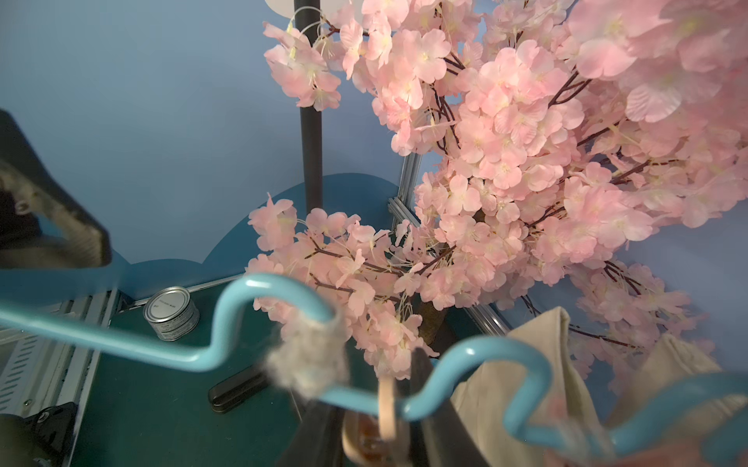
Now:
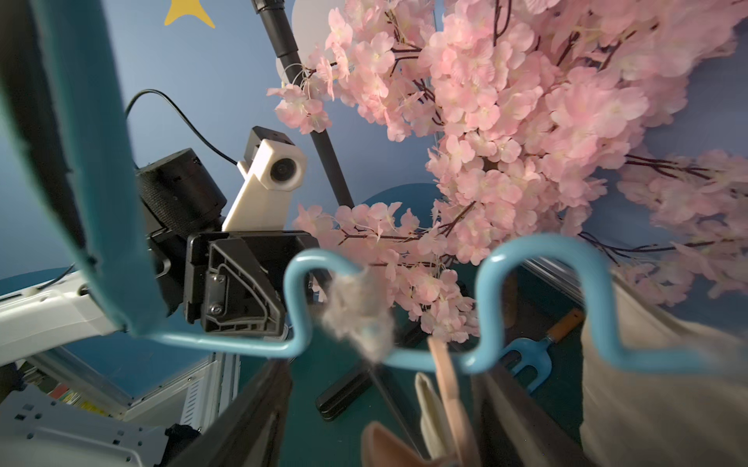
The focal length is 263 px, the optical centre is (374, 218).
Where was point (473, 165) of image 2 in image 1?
[469, 213]
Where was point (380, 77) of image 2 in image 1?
[420, 83]
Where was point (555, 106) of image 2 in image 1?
[569, 194]
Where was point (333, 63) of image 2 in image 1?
[365, 34]
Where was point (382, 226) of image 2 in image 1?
[363, 252]
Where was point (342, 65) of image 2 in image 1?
[377, 45]
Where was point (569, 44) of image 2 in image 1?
[594, 134]
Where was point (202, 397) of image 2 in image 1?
[38, 359]
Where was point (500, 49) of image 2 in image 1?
[548, 116]
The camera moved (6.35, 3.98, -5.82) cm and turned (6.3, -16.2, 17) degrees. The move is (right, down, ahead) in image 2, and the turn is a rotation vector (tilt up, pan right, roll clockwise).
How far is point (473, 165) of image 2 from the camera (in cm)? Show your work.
Match in image 1: (469, 213)
Lens distortion: small
With the camera's turn undone = (469, 213) rotated by (-6.3, 16.2, -17) degrees = (562, 199)
Shift in x = 562 - 473 = 89 px
Pixels from centre = 562 - 374 = 188 px
Depth = (focal length · move right - pixels from centre · move ahead) / shift = (263 · 6.35 - 188 · (-5.82)) / 89 = (1670.05 - (-1094.16)) / 89 = 2764.21 / 89 = 31.1 cm
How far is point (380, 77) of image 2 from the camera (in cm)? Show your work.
Match in image 1: (420, 83)
Lens distortion: small, but non-square pixels can throw off triangulation
Estimated depth ≈ 27.1 cm
